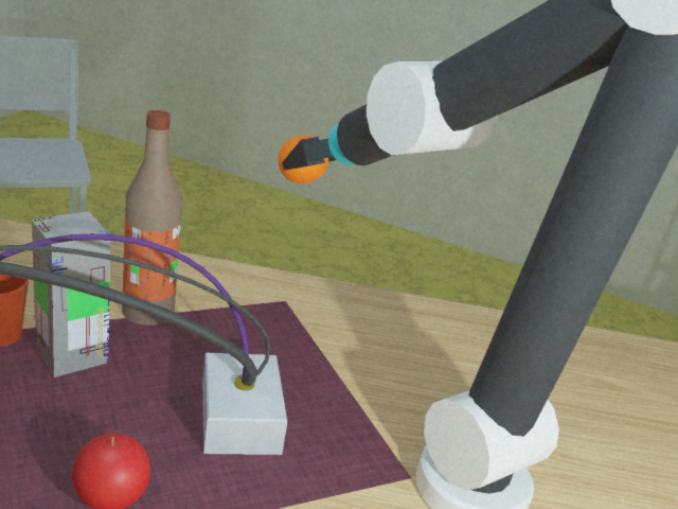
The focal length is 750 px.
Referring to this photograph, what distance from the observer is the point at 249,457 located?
86.1cm

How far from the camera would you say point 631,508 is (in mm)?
900

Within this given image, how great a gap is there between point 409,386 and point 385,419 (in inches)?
3.37

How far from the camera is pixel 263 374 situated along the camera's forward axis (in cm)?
91.5

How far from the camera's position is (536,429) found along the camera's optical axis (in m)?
0.808

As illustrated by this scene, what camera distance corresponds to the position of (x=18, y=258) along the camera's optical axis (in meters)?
1.158

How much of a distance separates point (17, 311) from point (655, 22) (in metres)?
0.790

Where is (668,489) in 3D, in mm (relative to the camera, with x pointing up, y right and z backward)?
(-287, 403, -941)

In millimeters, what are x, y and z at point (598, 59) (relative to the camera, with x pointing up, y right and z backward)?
(164, 218, -644)

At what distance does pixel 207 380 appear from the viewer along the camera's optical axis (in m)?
0.889

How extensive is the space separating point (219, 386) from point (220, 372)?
2.7 cm

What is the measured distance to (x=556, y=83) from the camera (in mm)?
687

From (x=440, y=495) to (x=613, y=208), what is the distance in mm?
370

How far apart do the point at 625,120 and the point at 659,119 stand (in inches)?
0.96

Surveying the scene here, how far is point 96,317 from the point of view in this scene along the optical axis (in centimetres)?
92.3

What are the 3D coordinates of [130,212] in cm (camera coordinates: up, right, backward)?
(5.6, -27.7, -98.5)

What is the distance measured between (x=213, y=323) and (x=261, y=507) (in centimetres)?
34.9

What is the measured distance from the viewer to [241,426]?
84.2 centimetres
